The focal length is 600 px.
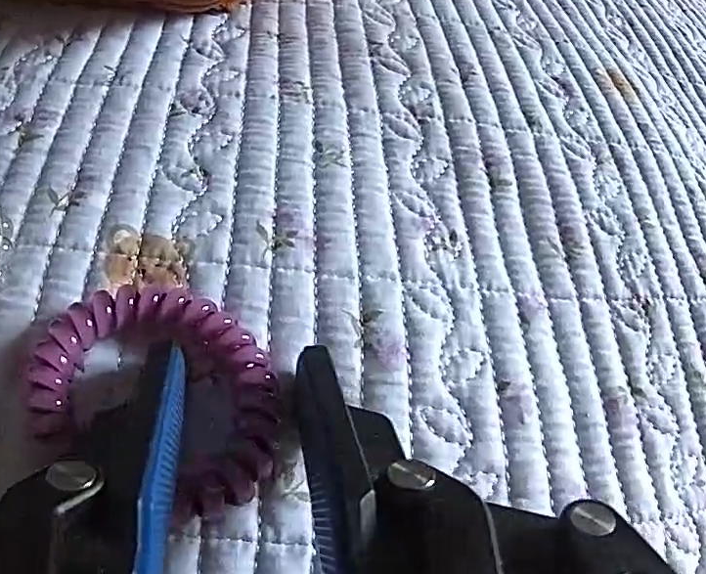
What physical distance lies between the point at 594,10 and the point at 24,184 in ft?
0.939

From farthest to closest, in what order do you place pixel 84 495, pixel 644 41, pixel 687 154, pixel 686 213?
1. pixel 644 41
2. pixel 687 154
3. pixel 686 213
4. pixel 84 495

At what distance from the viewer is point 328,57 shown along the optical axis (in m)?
0.203

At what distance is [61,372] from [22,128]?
87 mm

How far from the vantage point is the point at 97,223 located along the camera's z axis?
0.143 metres

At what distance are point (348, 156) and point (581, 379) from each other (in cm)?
9.2

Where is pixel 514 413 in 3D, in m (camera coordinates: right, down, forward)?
(0.039, 0.030, 0.139)

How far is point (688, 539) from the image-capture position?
12.8 centimetres

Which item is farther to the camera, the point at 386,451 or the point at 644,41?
the point at 644,41

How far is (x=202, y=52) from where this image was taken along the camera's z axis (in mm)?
191

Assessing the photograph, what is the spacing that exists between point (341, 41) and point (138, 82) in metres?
0.078

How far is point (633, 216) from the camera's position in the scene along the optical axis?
0.188 meters

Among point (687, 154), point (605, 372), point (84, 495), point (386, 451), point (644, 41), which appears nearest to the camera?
point (84, 495)

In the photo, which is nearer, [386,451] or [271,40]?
[386,451]

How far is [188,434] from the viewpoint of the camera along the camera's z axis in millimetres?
118

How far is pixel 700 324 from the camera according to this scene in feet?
0.550

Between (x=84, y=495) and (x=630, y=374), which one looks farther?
(x=630, y=374)

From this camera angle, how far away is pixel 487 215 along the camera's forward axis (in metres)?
0.174

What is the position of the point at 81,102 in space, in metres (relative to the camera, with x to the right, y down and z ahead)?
(-0.083, -0.057, 0.167)

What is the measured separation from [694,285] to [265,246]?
0.457 ft

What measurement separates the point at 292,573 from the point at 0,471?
6.3 cm

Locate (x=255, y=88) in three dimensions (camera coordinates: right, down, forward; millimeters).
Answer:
(-30, -64, 185)

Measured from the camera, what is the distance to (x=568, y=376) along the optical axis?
149 mm
